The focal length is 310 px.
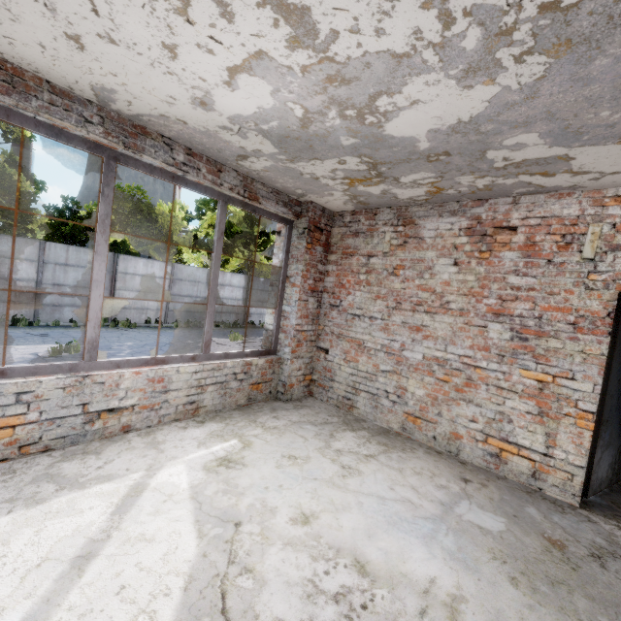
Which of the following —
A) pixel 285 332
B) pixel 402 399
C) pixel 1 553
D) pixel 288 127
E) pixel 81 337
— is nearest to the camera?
pixel 1 553

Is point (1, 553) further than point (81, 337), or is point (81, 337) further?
point (81, 337)

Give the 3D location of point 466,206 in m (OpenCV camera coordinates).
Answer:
(1.97, -1.32, 3.93)

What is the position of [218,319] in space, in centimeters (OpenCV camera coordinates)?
(-602, 61, 2039)

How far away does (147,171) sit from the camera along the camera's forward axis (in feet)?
10.7

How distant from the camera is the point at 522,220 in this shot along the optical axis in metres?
3.54

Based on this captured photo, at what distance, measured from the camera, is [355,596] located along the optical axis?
1868 millimetres

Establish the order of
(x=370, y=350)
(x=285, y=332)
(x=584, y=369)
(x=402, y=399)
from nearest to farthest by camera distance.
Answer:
1. (x=584, y=369)
2. (x=402, y=399)
3. (x=370, y=350)
4. (x=285, y=332)

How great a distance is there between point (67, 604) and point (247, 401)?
304 cm

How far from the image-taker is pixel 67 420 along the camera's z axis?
2.94 metres

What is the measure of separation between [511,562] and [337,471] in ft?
5.00

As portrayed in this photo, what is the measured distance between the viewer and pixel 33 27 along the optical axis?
1973mm

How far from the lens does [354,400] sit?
483cm

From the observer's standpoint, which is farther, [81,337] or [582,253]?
[81,337]

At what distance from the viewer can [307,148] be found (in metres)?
3.12

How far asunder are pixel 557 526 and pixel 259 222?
23.5 metres

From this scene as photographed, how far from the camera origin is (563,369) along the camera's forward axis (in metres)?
3.25

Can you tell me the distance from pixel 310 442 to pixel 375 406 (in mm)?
1320

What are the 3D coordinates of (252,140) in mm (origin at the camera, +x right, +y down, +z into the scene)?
(-575, -1695, 3090)

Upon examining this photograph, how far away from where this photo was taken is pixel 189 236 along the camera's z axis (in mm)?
23094

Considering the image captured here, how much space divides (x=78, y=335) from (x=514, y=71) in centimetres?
1576

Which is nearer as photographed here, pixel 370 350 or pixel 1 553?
pixel 1 553

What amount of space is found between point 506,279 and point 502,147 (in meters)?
1.58
